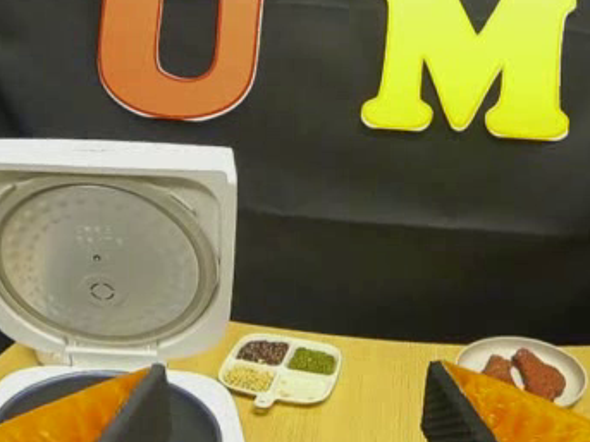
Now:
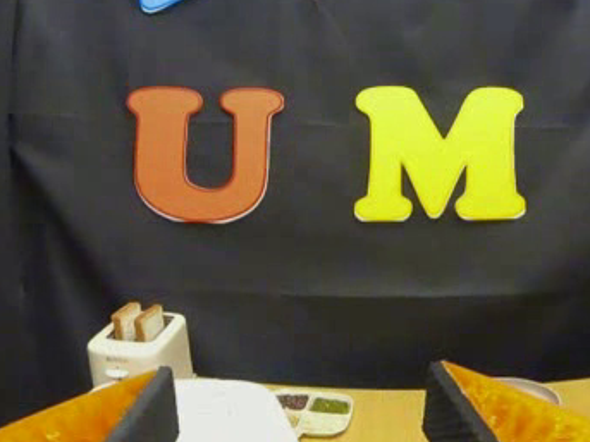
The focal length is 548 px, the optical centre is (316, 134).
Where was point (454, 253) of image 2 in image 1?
[480, 177]
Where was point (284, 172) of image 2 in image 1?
[277, 61]
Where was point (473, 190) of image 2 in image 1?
[509, 100]
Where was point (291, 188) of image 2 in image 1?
[284, 81]
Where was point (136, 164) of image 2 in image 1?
[100, 46]
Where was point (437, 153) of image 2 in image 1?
[468, 52]
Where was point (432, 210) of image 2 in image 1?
[457, 121]
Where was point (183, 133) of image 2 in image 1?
[157, 10]
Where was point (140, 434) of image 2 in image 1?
on the gripper
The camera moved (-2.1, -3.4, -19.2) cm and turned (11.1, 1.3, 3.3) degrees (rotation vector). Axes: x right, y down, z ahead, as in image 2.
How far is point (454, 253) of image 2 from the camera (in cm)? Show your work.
In image 1: (480, 177)
Lens distortion: too large to triangulate
Depth by eye ≈ 100.2 cm
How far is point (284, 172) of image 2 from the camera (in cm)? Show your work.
In image 1: (277, 61)
Lens distortion: too large to triangulate
Depth by eye ≈ 104.7 cm
